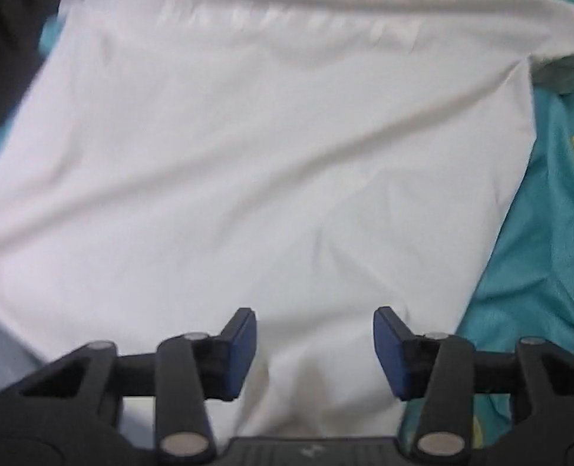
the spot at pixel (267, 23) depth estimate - 401 millimetres.
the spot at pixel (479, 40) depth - 337 millimetres.
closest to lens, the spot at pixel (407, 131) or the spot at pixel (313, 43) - The spot at pixel (407, 131).
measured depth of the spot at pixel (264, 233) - 303 millimetres.
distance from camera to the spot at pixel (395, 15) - 360 millimetres.
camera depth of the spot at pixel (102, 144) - 352 millimetres.
